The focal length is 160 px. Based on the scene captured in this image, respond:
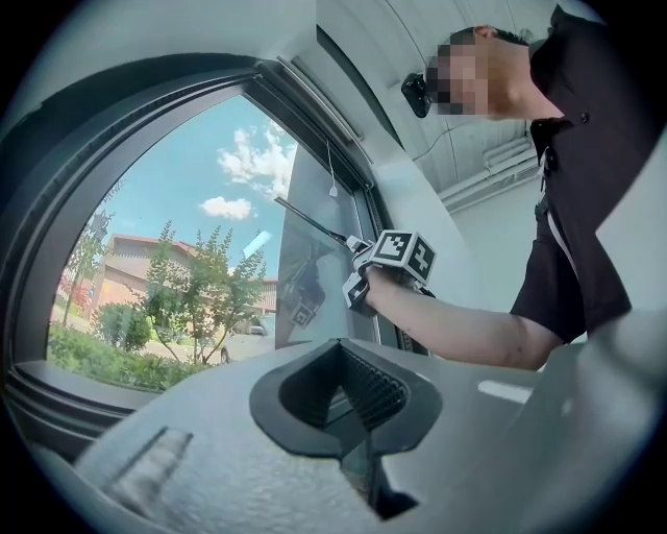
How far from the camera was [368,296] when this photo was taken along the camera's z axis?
27.2 centimetres

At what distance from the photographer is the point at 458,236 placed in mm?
478

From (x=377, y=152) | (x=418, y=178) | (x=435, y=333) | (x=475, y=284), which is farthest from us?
(x=377, y=152)

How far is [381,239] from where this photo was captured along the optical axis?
26.2 cm

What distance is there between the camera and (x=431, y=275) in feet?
1.650

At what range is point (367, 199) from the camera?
701 mm

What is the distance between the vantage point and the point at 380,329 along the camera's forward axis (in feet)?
1.540

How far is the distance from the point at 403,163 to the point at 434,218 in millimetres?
405

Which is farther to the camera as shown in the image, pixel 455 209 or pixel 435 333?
pixel 455 209

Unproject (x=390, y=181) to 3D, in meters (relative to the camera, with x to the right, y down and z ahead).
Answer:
(0.282, -0.426, 0.753)

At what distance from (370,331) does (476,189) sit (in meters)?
2.168

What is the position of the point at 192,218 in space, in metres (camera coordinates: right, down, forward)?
(-0.291, -0.089, 0.245)

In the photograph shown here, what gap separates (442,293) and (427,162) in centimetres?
185.9

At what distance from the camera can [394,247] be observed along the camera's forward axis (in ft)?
0.774

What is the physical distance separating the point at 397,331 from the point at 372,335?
87 millimetres

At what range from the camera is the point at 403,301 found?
0.226 meters

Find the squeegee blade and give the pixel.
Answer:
(315, 224)

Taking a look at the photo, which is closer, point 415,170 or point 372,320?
point 372,320
